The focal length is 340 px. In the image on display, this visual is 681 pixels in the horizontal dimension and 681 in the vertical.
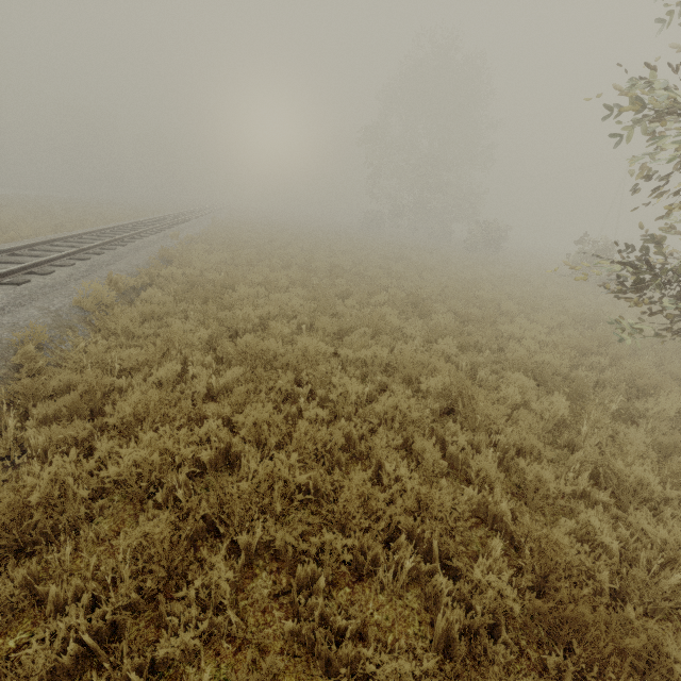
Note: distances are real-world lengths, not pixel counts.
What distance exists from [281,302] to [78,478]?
613 cm

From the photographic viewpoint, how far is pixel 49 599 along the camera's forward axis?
2.51 m

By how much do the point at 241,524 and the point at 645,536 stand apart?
4418 mm

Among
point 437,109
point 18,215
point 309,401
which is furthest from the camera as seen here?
point 437,109

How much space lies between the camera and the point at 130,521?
3416mm

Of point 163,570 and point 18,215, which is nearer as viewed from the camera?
point 163,570

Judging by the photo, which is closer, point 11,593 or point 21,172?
point 11,593

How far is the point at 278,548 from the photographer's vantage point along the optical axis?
9.98 ft

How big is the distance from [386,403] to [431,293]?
839 cm

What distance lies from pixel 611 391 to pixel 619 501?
249cm

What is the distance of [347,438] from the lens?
4746 mm

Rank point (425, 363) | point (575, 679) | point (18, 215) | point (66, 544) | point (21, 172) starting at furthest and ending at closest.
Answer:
point (21, 172) → point (18, 215) → point (425, 363) → point (66, 544) → point (575, 679)

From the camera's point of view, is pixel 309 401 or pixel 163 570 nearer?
pixel 163 570

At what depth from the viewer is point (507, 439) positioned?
4785mm

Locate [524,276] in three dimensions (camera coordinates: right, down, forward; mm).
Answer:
(10259, -3598, 19031)

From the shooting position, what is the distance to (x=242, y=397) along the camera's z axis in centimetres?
484

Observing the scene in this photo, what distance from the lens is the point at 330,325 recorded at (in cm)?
788

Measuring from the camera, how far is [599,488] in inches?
176

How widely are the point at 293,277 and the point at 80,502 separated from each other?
33.0 feet

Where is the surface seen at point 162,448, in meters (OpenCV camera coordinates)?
(-1.91, 1.16, 3.65)

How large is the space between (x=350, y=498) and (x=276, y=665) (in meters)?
1.28

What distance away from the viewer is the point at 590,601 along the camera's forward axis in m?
2.93

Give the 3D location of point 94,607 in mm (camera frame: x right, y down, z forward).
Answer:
(-1954, 2115, 2701)
